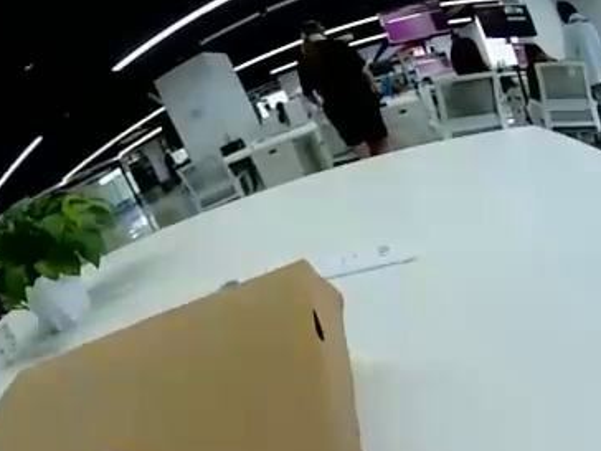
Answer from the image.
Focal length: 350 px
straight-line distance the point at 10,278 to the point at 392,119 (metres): 2.819
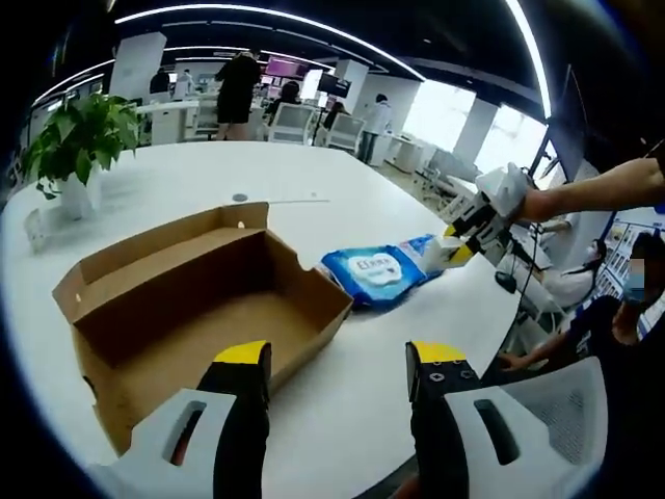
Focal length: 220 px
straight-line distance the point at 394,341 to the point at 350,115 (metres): 3.245
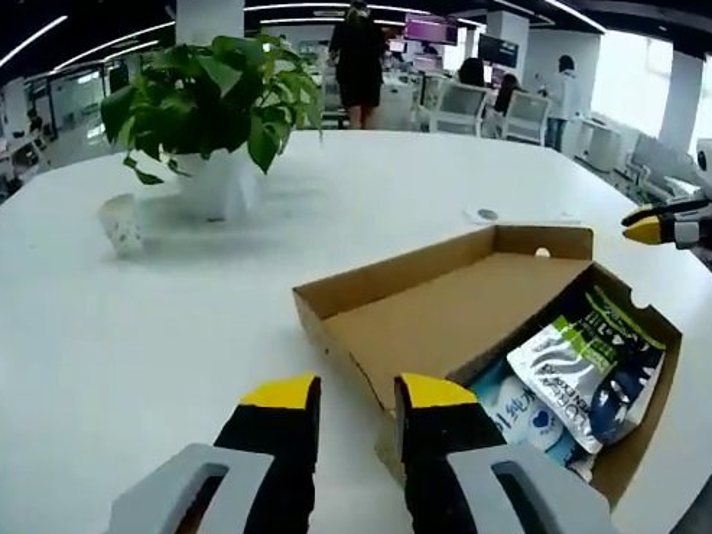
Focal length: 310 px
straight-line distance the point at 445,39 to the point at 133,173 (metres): 3.370
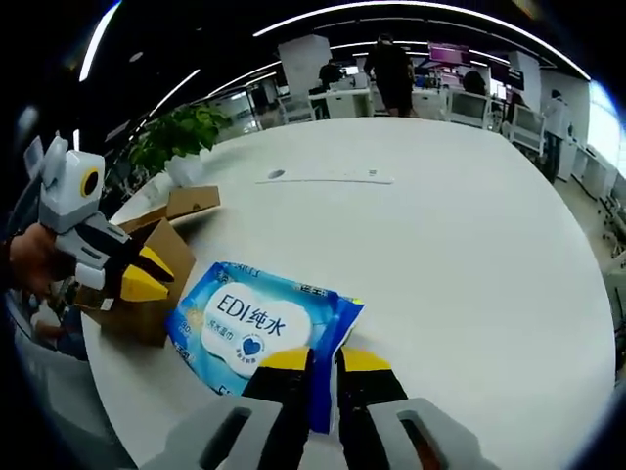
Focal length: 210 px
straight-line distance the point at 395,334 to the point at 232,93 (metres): 6.700
